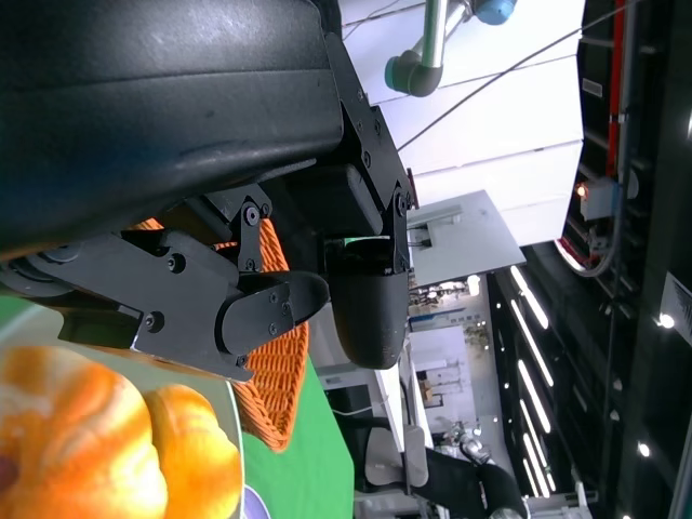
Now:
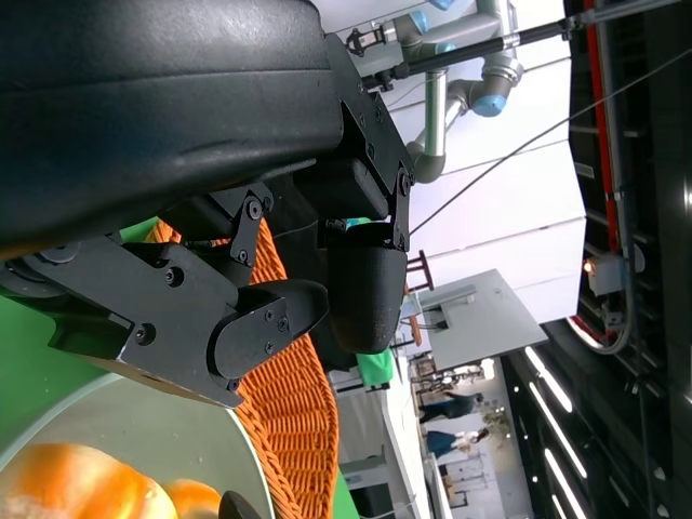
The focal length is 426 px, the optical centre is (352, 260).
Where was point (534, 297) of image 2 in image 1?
[519, 220]
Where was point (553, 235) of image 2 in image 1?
[546, 157]
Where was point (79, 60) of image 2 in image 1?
on the gripper
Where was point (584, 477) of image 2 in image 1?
[550, 385]
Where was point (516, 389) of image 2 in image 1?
[498, 306]
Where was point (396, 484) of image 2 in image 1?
[373, 386]
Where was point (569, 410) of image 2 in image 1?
[545, 326]
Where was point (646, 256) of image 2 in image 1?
[640, 183]
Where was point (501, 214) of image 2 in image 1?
[496, 133]
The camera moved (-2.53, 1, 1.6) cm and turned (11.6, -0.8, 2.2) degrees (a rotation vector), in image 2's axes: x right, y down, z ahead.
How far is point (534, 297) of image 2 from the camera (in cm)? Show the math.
Same point in image 1: (519, 220)
Lens distortion: small
With the camera's turn undone = (519, 220) rotated by (-11.6, 0.8, -2.2) degrees = (526, 300)
Shift in x = 526 - 534 = -8 px, too small to triangulate
Estimated depth ~ 228.8 cm
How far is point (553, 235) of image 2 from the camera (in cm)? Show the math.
Same point in image 1: (546, 157)
Lens distortion: small
With the camera's turn undone = (546, 157) rotated by (-11.6, 0.8, -2.2) degrees = (545, 238)
Shift in x = 545 - 553 = -8 px, too small to triangulate
Estimated depth ~ 204.8 cm
